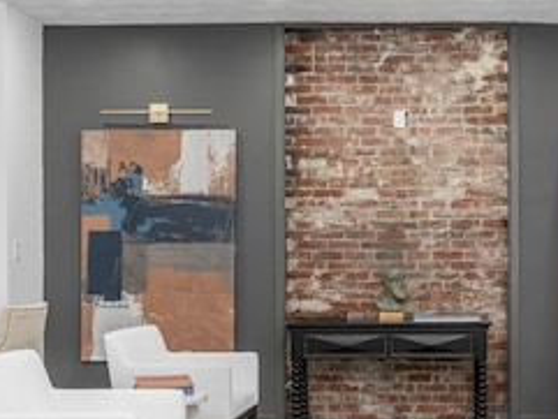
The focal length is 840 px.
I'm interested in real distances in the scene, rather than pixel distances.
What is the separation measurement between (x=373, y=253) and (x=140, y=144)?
5.63 feet

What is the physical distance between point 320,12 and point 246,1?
487 mm

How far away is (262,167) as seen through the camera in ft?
18.7

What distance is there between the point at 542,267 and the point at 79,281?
3.11 metres

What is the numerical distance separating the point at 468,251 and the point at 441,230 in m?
0.23

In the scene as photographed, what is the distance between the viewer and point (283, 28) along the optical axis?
19.0 feet

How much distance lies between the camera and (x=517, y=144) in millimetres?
5478

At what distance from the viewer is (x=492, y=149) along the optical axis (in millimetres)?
5560

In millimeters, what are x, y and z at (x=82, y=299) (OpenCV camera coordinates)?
(-1297, 622, 5812)

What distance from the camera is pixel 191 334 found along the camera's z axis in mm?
5612

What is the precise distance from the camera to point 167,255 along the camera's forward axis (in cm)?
569

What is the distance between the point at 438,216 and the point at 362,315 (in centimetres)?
85

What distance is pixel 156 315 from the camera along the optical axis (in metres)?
5.67

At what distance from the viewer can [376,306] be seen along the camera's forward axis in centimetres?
554

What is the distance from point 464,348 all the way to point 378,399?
2.63 ft

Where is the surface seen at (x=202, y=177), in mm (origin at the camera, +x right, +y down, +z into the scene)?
(-486, -200, 5734)

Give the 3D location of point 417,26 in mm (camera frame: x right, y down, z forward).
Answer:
(946, -1215, 5701)

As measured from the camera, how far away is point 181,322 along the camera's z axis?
18.4ft
